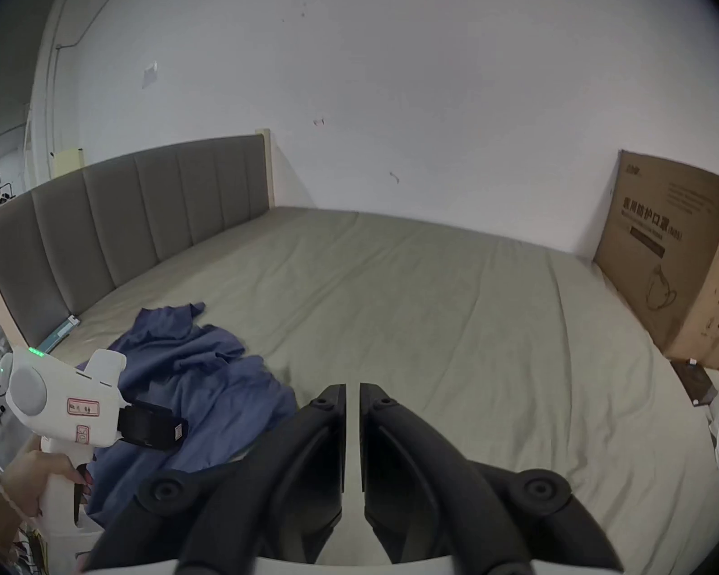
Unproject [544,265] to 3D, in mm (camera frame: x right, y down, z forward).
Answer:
(604, -70, 696)

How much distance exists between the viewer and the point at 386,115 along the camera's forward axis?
83.2cm

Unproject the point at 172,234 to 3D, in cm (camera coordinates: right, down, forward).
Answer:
(-59.4, -16.6, 66.6)

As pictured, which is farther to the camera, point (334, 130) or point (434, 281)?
point (334, 130)

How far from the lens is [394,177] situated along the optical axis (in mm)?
949

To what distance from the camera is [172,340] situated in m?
0.357

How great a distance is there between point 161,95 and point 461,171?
6.141ft

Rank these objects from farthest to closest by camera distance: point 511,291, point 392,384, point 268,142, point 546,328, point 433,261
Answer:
1. point 268,142
2. point 433,261
3. point 511,291
4. point 546,328
5. point 392,384

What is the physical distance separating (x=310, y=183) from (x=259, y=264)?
0.605 metres

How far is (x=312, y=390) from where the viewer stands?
1.065 ft

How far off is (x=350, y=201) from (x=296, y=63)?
67.6 centimetres

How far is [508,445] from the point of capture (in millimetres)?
248

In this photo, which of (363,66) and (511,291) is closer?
(511,291)

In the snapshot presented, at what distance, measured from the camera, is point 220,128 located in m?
1.053

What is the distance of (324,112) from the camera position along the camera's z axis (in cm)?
89.1

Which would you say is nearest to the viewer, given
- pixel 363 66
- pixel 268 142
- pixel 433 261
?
pixel 433 261

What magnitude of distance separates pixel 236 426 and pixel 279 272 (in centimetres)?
39.0

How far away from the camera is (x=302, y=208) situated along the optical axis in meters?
1.092

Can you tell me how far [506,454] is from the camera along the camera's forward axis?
0.237 m

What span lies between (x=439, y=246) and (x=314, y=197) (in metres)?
0.630

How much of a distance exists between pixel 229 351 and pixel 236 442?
151 millimetres

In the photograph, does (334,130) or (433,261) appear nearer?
(433,261)

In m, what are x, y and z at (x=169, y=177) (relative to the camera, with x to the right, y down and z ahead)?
(-0.580, -0.337, 0.596)
